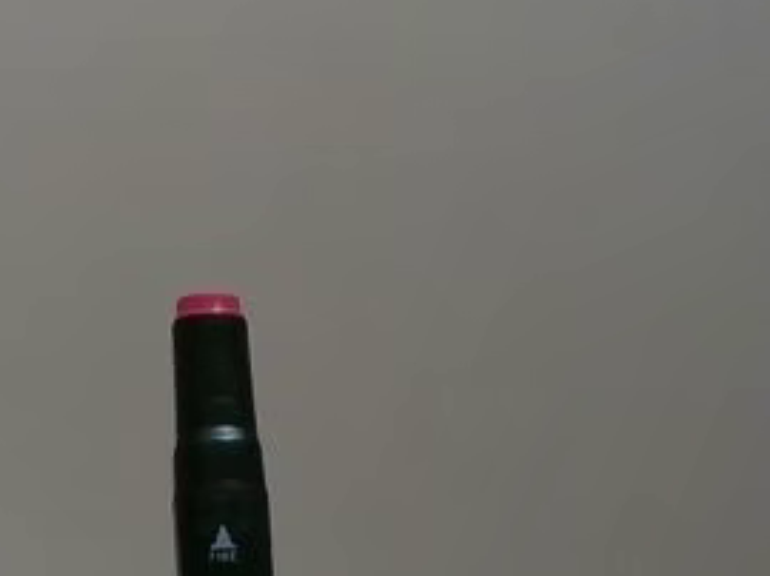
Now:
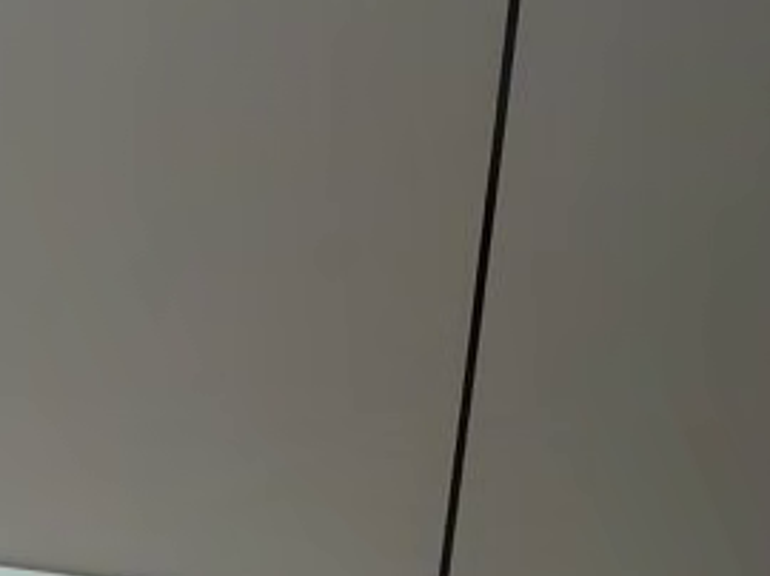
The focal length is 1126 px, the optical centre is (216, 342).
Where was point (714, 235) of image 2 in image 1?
out of view
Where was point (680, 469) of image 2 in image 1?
out of view
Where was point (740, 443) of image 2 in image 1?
out of view
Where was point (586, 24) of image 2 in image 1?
out of view
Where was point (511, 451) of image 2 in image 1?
out of view
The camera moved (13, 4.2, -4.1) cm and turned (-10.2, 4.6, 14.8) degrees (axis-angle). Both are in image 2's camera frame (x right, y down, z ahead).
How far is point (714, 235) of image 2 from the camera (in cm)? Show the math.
Match in image 1: out of view, so can't triangulate
Depth by eye ≈ 51.8 cm
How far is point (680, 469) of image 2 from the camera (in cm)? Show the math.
Match in image 1: out of view, so can't triangulate
Depth by eye ≈ 56.2 cm
